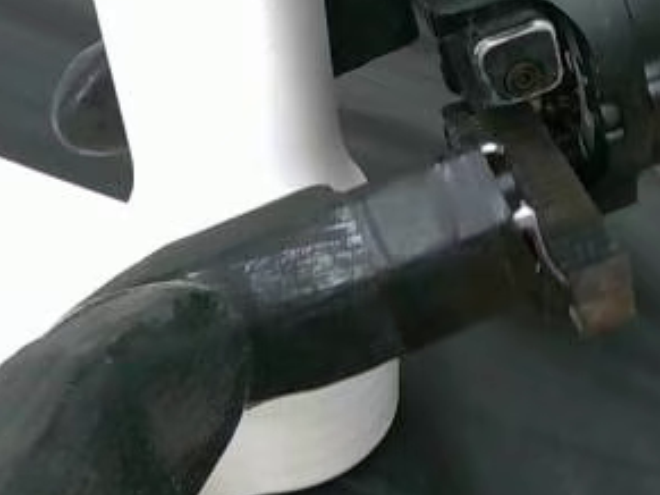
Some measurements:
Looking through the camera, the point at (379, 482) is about 20.8 cm away.
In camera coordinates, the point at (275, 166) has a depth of 14.6 cm.
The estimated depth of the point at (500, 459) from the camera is 21.1 cm.
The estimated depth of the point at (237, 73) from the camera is 13.9 cm.
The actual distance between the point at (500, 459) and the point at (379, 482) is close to 2.8 cm.
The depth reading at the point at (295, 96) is 14.3 cm.
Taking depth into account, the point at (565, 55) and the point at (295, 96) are 4.1 cm apart.
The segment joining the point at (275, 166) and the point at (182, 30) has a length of 2.5 cm.
